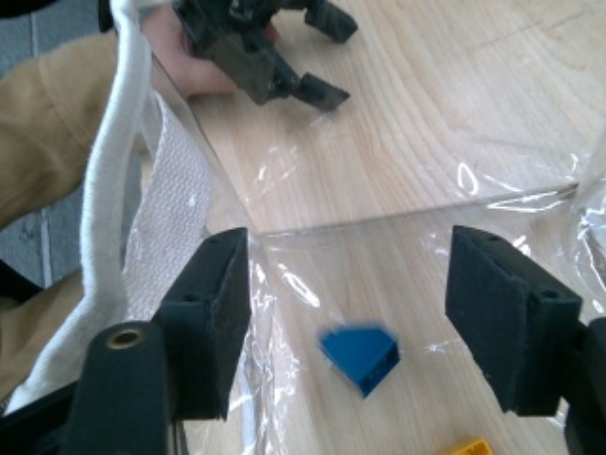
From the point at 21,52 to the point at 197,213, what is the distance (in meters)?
1.575

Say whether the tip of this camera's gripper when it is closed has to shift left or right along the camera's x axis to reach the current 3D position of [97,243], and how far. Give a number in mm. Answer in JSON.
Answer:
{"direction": "left", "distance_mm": 54}

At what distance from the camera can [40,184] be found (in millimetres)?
330

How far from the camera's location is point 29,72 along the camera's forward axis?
297 mm

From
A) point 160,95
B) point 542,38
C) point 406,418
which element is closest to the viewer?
point 160,95

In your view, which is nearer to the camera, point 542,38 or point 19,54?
point 542,38

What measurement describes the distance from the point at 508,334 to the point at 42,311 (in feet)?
1.332

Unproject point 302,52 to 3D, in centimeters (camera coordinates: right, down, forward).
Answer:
(0.0, -15.1, 35.4)

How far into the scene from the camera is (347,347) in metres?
0.260

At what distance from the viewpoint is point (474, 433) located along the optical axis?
0.233m

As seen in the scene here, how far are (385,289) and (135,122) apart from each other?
20.4cm

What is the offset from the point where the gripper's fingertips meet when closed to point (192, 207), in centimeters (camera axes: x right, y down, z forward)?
(-5.2, -1.4, 3.9)

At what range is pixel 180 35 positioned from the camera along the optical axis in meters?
0.298

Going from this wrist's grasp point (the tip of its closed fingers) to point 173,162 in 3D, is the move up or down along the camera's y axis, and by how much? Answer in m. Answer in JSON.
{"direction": "up", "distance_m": 0.029}

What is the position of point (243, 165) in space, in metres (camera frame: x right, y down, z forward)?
(-0.046, -0.048, 0.324)

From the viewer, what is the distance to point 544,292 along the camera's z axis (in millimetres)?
70

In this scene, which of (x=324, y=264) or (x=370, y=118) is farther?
(x=370, y=118)

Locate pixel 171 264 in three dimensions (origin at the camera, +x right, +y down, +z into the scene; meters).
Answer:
(-0.047, 0.013, 0.148)

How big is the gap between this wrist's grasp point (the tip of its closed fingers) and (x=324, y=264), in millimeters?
174

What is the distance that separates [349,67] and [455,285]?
279mm

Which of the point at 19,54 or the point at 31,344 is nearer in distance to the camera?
the point at 31,344

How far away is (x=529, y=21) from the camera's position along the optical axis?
32.0 cm

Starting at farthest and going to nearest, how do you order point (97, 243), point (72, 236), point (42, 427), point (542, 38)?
point (72, 236) > point (542, 38) > point (97, 243) > point (42, 427)

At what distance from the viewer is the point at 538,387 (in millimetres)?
73

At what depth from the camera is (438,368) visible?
248mm

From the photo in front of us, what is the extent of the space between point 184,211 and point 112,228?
0.198 ft

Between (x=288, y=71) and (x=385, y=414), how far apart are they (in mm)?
231
